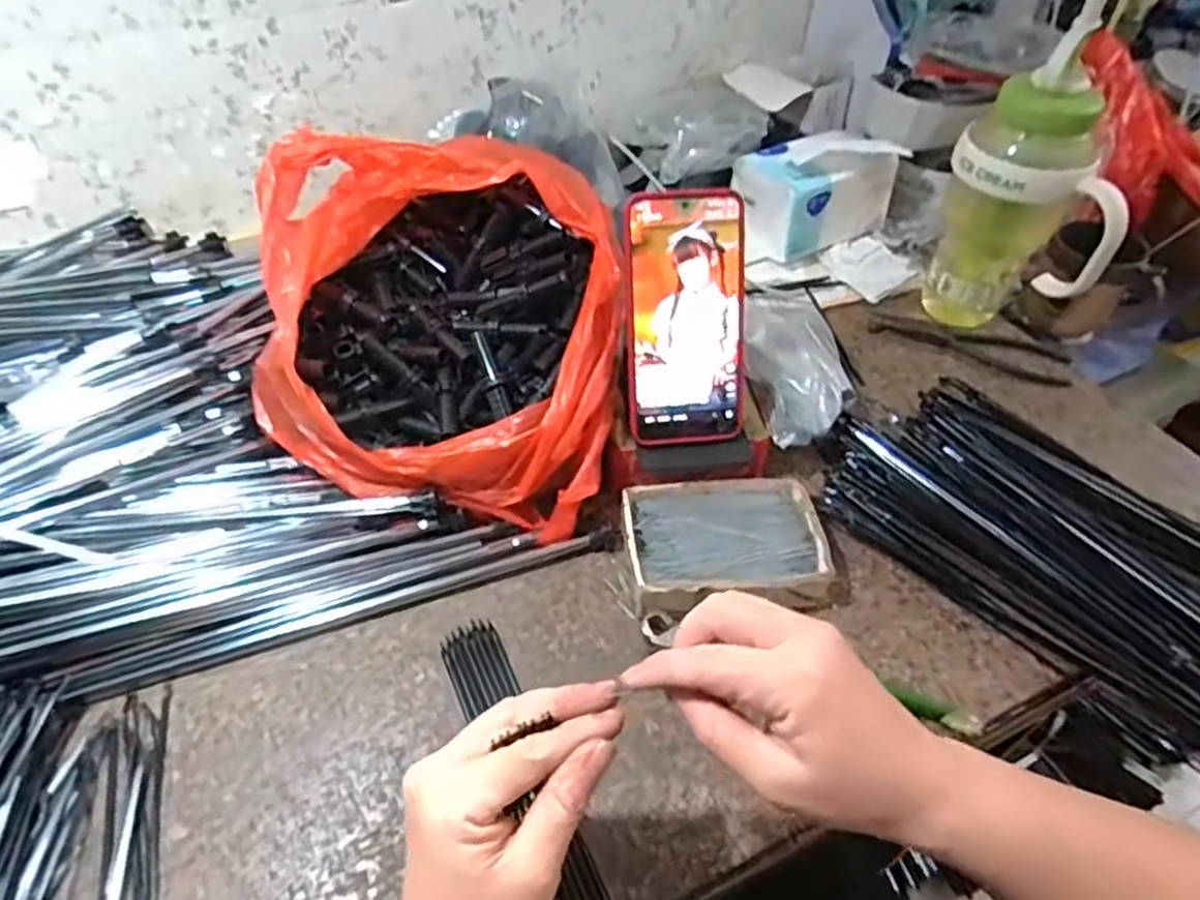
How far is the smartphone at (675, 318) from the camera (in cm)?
48.4
